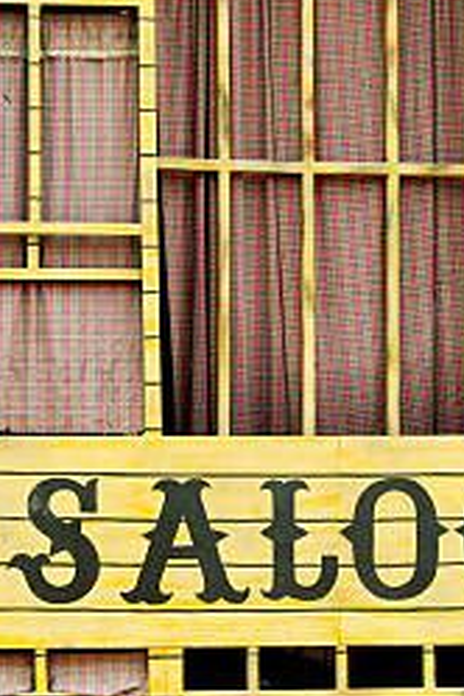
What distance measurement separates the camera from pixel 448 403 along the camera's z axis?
16527 mm

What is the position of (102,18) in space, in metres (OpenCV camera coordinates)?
(-0.67, -1.69, 16.07)

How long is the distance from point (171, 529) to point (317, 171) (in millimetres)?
2039

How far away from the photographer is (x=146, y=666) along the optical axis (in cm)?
1576

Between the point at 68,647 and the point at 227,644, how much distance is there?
816 millimetres

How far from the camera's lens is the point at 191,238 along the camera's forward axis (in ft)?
53.5

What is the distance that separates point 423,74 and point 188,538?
110 inches

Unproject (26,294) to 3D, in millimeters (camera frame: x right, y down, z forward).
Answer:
(-1046, -270, 15940)

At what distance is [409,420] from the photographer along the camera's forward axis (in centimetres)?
1647

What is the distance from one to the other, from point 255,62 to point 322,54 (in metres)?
0.36

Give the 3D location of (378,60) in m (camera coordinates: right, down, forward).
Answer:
(0.77, -1.51, 16.45)

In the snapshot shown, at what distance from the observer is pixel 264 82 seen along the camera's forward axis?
16.4m

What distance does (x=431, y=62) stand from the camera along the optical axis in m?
16.6

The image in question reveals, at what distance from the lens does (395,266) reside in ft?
53.7

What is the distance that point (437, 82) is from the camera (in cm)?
1655

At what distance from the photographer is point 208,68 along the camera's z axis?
16392 mm

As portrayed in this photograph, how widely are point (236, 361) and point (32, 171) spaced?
4.87ft

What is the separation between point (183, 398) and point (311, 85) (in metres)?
1.76
